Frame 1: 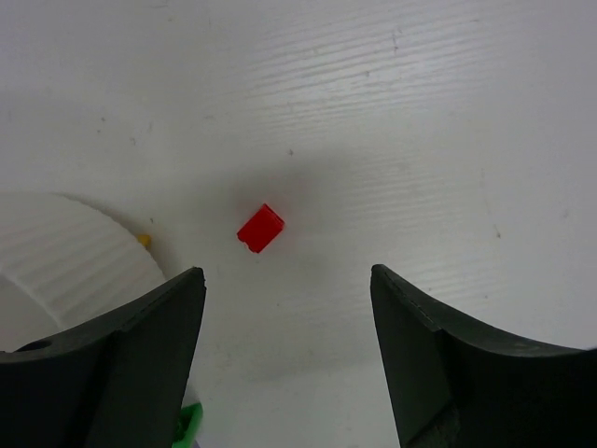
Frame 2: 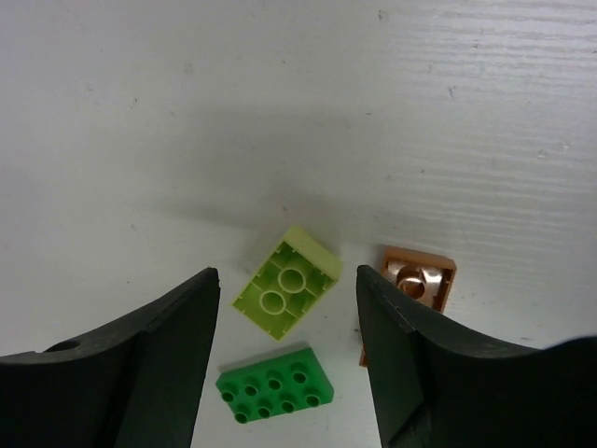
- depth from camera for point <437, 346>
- 6.8 centimeters
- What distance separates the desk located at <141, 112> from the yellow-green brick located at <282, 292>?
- 11.4 centimeters
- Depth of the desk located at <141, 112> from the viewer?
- 18.3 centimeters
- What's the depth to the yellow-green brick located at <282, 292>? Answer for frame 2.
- 17.4 centimeters
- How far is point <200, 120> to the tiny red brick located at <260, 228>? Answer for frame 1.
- 6.5 centimeters
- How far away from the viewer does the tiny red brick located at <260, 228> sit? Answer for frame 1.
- 19.5 centimeters
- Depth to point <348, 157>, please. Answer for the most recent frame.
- 16.8 centimeters
